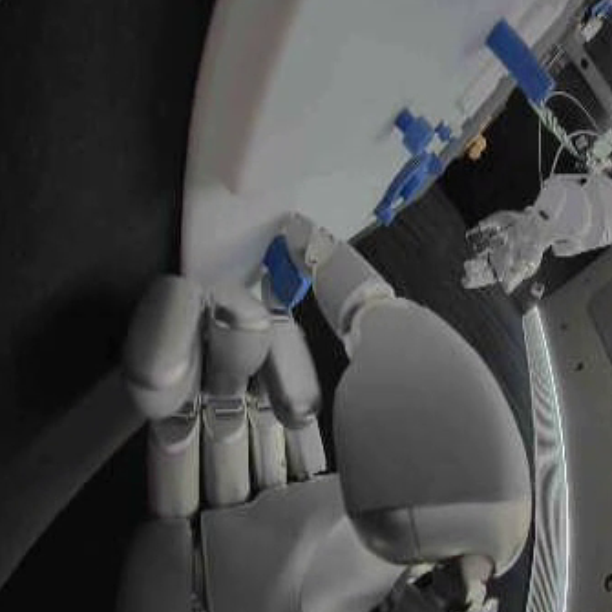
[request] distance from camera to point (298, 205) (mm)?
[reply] ~115 mm
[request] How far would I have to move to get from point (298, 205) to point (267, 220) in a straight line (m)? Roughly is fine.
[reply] ~0.02 m
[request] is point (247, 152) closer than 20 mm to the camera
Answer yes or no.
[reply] no
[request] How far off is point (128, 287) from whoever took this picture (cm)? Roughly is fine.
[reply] ~8 cm
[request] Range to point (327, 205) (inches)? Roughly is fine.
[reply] ~6 in
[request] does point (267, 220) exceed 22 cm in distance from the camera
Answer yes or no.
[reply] no
